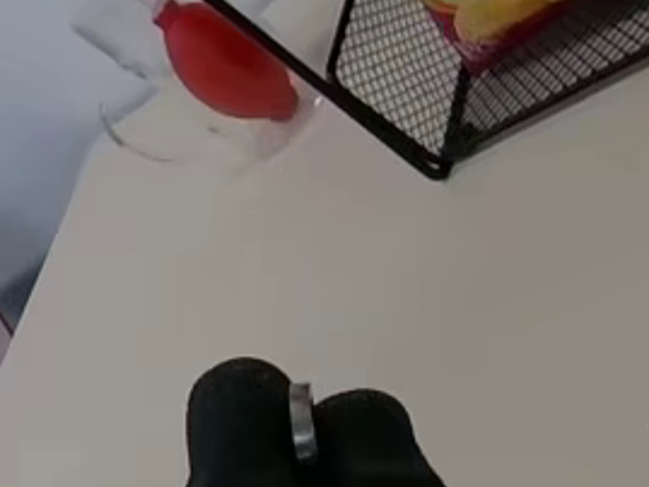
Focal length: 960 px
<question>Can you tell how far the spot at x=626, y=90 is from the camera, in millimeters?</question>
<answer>340 millimeters</answer>
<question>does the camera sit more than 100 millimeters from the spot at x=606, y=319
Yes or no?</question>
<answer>yes</answer>
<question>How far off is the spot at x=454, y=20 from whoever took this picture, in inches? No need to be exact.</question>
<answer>14 inches</answer>
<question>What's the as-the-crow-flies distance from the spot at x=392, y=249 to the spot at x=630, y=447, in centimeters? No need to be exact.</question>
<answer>16 centimeters</answer>
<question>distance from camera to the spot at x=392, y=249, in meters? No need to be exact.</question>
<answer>0.39 meters</answer>
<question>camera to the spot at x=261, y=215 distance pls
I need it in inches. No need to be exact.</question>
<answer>20 inches</answer>
